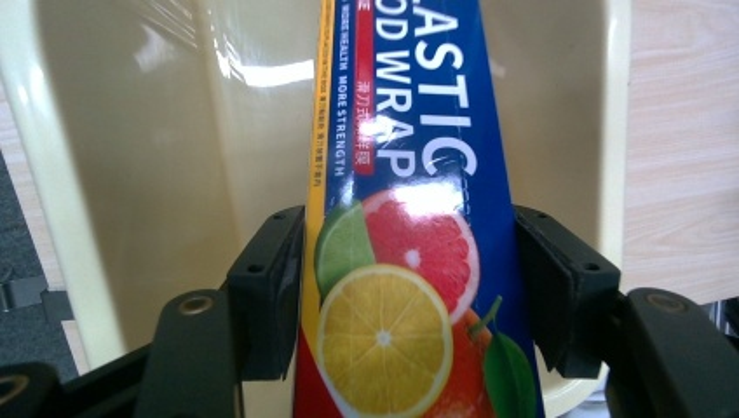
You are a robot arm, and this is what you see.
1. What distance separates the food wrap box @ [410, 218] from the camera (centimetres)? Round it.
About 9 cm
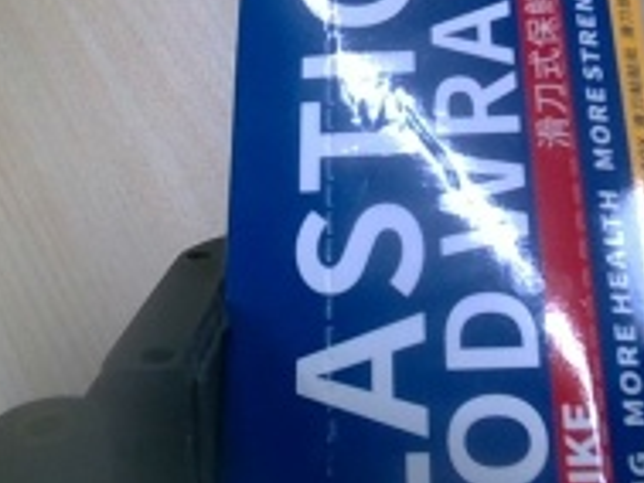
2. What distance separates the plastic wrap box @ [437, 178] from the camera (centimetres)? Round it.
About 7 cm
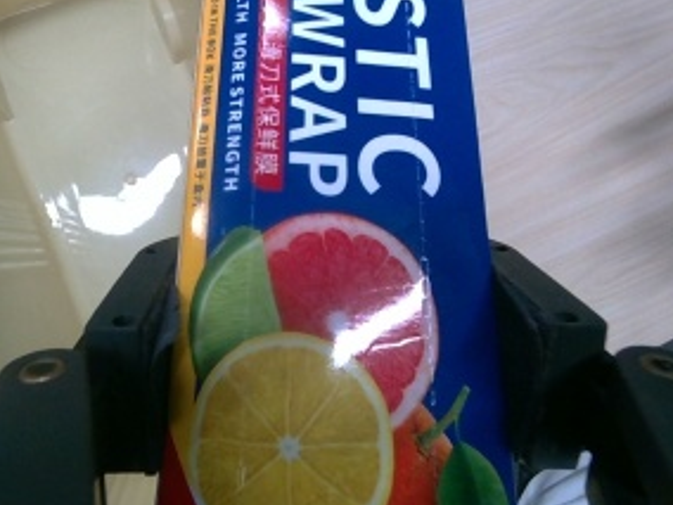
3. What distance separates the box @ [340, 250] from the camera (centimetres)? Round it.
About 9 cm
